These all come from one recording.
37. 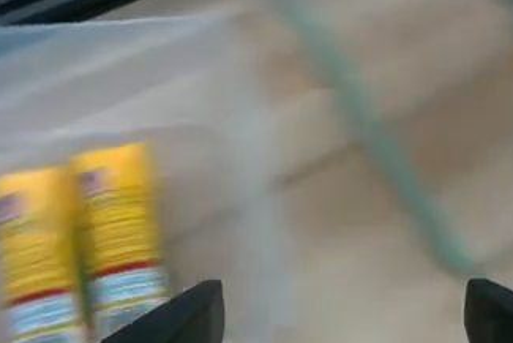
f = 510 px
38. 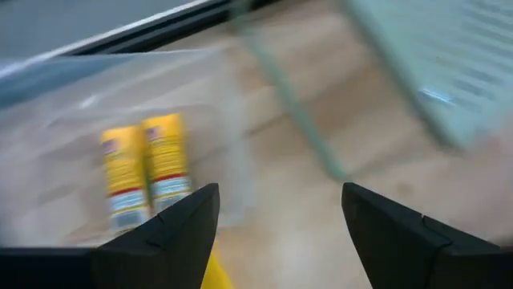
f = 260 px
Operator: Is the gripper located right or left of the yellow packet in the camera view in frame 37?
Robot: right
